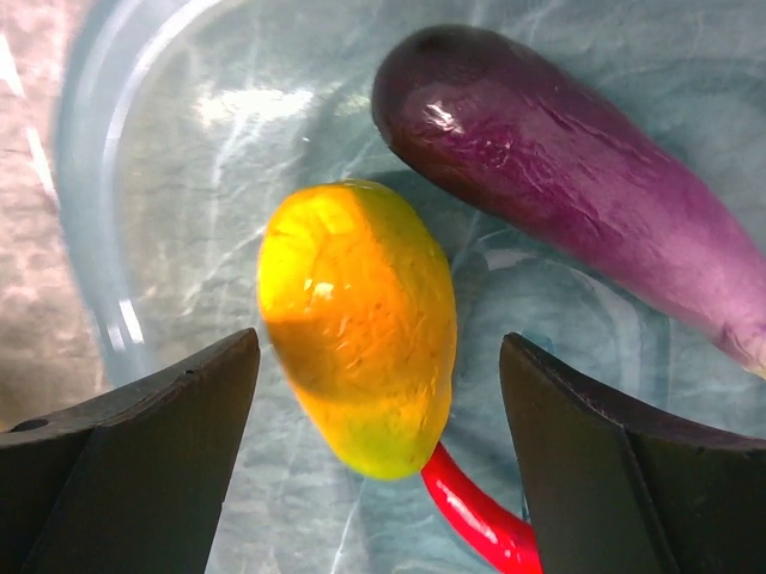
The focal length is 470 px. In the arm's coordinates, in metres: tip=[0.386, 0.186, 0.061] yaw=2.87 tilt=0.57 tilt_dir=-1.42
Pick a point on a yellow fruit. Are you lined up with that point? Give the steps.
Yellow fruit: pixel (347, 299)
Spot straight below the gripper: (375, 342)
Offset right in the image ~ -0.002 m
Offset up in the image ~ 0.021 m
Image right, in the arm's axes = (cos(yaw), sin(yaw)) = (cos(2.87), sin(2.87)) = (-0.963, 0.268)
Image up, in the arm's axes = (-sin(yaw), cos(yaw)) = (-0.268, -0.963)
Move = offset right * image right + offset up * image up = -0.002 * (-0.963, 0.268) + 0.021 * (-0.268, -0.963) = (-0.004, -0.021) m
New position = tip + move = (0.386, 0.186) + (-0.004, -0.021) = (0.382, 0.165) m
Length of the move = sqrt((-0.004)**2 + (-0.021)**2) = 0.021 m
Lined up (within 0.02 m)? 0.021 >= 0.02, so no
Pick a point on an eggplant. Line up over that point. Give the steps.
Eggplant: pixel (563, 156)
Spot straight below the gripper: (375, 342)
Offset right in the image ~ 0.049 m
Offset up in the image ~ 0.057 m
Image right, in the arm's axes = (cos(yaw), sin(yaw)) = (cos(2.87), sin(2.87)) = (-0.963, 0.268)
Image up, in the arm's axes = (-sin(yaw), cos(yaw)) = (-0.268, -0.963)
Move = offset right * image right + offset up * image up = 0.049 * (-0.963, 0.268) + 0.057 * (-0.268, -0.963) = (-0.062, -0.042) m
New position = tip + move = (0.386, 0.186) + (-0.062, -0.042) = (0.324, 0.144) m
Length of the move = sqrt((-0.062)**2 + (-0.042)**2) = 0.075 m
Lined up already (within 0.02 m)? 0.075 >= 0.02, so no
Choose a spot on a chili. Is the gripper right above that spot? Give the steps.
Chili: pixel (479, 520)
Spot straight below the gripper: (375, 342)
Offset right in the image ~ 0.036 m
Offset up in the image ~ -0.084 m
Image right, in the arm's axes = (cos(yaw), sin(yaw)) = (cos(2.87), sin(2.87)) = (-0.963, 0.268)
Image up, in the arm's axes = (-sin(yaw), cos(yaw)) = (-0.268, -0.963)
Move = offset right * image right + offset up * image up = 0.036 * (-0.963, 0.268) + (-0.084) * (-0.268, -0.963) = (-0.012, 0.091) m
New position = tip + move = (0.386, 0.186) + (-0.012, 0.091) = (0.374, 0.277) m
Length of the move = sqrt((-0.012)**2 + 0.091**2) = 0.092 m
Lined up (within 0.02 m)? 0.092 >= 0.02, so no
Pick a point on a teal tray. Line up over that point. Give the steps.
Teal tray: pixel (144, 144)
Spot straight below the gripper: (375, 342)
Offset right in the image ~ -0.116 m
Offset up in the image ~ 0.056 m
Image right, in the arm's axes = (cos(yaw), sin(yaw)) = (cos(2.87), sin(2.87)) = (-0.963, 0.268)
Image up, in the arm's axes = (-sin(yaw), cos(yaw)) = (-0.268, -0.963)
Move = offset right * image right + offset up * image up = -0.116 * (-0.963, 0.268) + 0.056 * (-0.268, -0.963) = (0.097, -0.085) m
New position = tip + move = (0.386, 0.186) + (0.097, -0.085) = (0.483, 0.101) m
Length of the move = sqrt(0.097**2 + (-0.085)**2) = 0.129 m
Lined up already (within 0.02 m)? 0.129 >= 0.02, so no
